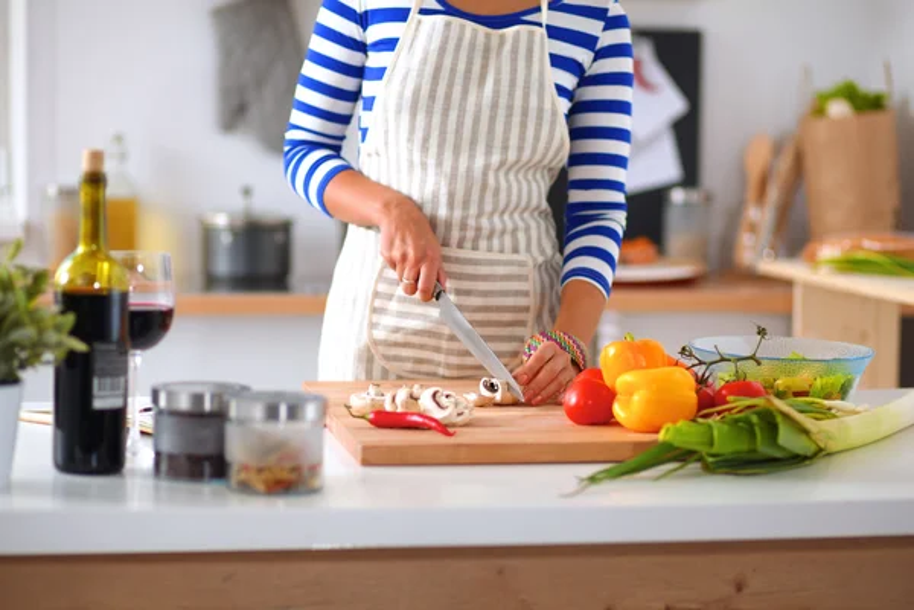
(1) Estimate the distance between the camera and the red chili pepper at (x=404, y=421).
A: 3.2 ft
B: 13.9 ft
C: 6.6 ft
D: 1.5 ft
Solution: C: 6.6 ft
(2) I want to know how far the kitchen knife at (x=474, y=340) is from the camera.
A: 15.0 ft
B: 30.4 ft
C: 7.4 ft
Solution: C: 7.4 ft
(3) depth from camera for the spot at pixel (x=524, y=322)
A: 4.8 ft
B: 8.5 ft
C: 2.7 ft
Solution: B: 8.5 ft
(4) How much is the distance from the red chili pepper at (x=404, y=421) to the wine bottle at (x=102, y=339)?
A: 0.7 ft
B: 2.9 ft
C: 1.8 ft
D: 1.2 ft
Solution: D: 1.2 ft
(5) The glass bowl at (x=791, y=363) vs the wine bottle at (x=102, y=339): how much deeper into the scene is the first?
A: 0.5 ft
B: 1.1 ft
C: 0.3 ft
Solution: B: 1.1 ft
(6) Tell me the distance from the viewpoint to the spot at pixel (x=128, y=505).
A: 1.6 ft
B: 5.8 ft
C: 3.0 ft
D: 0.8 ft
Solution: B: 5.8 ft
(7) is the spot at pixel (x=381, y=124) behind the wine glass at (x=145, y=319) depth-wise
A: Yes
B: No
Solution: A: Yes
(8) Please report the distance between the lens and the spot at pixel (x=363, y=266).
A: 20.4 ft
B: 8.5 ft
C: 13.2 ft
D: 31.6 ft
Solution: B: 8.5 ft
